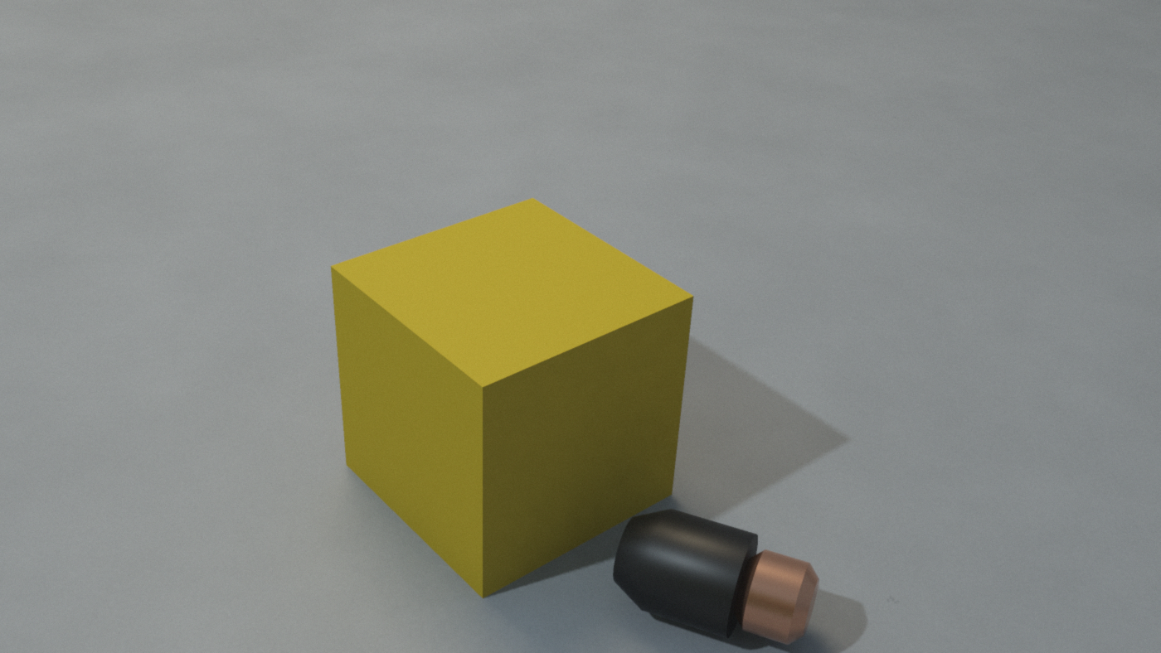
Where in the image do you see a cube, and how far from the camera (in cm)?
(510,386), 23.1 cm

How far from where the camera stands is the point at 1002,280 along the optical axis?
0.374 meters

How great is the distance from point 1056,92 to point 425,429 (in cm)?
36.1

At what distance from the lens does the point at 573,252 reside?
10.57 inches

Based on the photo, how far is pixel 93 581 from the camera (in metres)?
0.254

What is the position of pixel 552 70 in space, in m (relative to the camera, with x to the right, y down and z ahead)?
(-0.011, -0.104, 0.501)

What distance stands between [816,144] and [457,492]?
0.829ft

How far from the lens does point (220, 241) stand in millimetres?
374

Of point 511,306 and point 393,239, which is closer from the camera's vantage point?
point 511,306

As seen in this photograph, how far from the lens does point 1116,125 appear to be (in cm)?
47.9

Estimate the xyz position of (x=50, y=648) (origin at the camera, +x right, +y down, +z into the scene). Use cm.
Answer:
(-10.3, 6.2, 23.9)

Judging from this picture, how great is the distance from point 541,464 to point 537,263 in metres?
0.044

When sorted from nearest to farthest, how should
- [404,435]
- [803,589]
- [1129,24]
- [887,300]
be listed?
[803,589] < [404,435] < [887,300] < [1129,24]

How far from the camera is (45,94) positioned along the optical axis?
0.460m

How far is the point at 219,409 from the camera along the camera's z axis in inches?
11.99

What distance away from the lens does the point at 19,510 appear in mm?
271

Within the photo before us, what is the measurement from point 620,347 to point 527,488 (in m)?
0.034

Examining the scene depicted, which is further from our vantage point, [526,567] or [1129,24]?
[1129,24]
